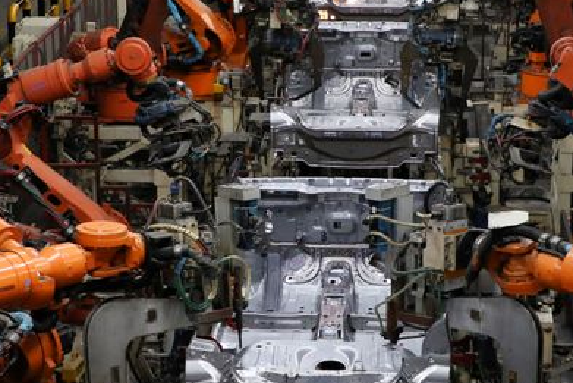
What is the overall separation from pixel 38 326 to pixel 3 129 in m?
2.84

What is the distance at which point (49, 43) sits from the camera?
15.1 metres

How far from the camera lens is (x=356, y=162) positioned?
42.1 ft

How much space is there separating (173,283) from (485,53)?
381 inches

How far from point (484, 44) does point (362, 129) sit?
5624mm

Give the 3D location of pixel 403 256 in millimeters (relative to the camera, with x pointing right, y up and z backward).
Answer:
(640, -352, -9229)

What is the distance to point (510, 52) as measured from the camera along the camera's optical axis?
60.8ft

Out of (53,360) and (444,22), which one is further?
(444,22)

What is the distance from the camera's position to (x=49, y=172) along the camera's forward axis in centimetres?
1200

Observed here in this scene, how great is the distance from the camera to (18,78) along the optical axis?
40.4 feet

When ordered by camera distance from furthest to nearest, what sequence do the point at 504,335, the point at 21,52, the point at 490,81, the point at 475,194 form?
1. the point at 490,81
2. the point at 21,52
3. the point at 475,194
4. the point at 504,335

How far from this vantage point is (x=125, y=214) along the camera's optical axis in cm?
1307

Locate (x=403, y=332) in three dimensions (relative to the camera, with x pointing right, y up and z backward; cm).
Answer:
(60, -72, -868)

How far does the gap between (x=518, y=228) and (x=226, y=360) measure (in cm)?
192

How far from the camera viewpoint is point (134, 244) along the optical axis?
30.2 ft

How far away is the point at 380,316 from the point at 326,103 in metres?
5.19

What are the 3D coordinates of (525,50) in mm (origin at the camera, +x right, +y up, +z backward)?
(2574, 1517, -18134)

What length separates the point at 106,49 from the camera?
12490 mm

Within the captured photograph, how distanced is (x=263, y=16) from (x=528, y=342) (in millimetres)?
8956

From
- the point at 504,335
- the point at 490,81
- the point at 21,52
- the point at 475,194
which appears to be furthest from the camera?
the point at 490,81

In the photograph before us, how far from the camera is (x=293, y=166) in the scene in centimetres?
1297

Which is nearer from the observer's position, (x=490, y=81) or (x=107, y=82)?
(x=107, y=82)

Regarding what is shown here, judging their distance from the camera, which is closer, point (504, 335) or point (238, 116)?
point (504, 335)
